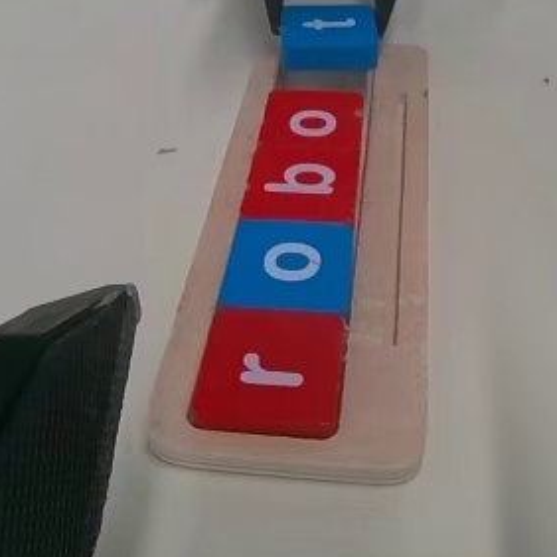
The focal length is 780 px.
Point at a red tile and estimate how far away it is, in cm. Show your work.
Location: (273, 366)
Edges: (201, 366), (343, 378)
Size in pixels = √((343 - 201)² + (378 - 366)²) = 143 px
Physical size ≈ 3.3 cm
Distance from the camera = focal length · physical size / size in pixels = 780 · 3.3 / 143 = 18.0 cm
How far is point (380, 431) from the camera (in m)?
0.172
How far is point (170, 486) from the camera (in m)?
0.168
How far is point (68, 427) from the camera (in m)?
0.078
